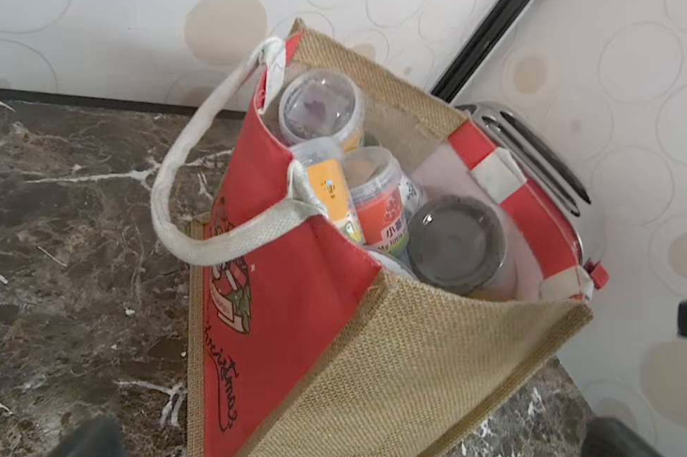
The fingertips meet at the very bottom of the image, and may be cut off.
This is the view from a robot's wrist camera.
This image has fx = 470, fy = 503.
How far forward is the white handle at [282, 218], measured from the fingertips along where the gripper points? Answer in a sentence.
It's 0.156m.

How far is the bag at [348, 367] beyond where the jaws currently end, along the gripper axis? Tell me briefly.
Approx. 0.122m.

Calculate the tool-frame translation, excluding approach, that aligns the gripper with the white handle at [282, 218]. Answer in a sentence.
Move 0.036m to the left and 0.045m down.

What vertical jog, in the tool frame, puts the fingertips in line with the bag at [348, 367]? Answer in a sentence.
It's 0.113m down.

